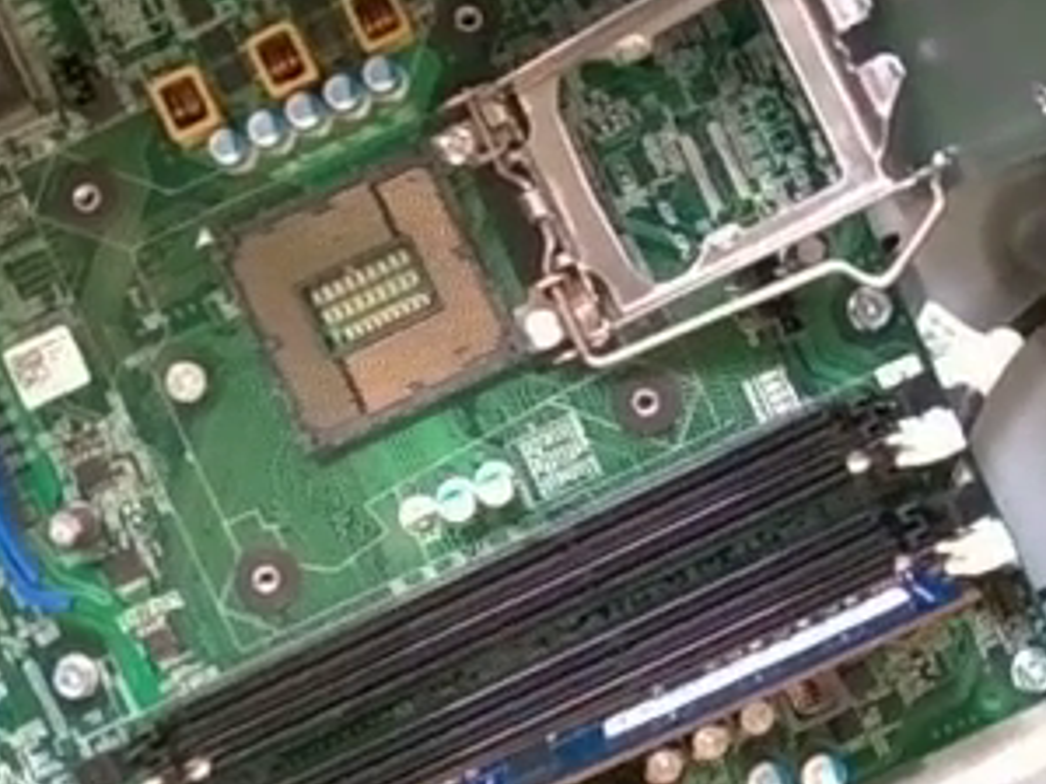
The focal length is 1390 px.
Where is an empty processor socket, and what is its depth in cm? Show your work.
Pixel: (383, 295)
Edges: (324, 199), (419, 410)
Size in pixels = sqrt((419 - 324)**2 + (410 - 199)**2) = 231 px
Real size ~ 4.1 cm
Depth = focal length * real size / size in pixels = 1390 * 4.1 / 231 = 24.7 cm
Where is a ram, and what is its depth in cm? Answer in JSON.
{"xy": [603, 726], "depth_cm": 22.5}
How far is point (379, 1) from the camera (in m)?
0.239
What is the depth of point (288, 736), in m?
0.244
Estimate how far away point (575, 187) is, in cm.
23.8
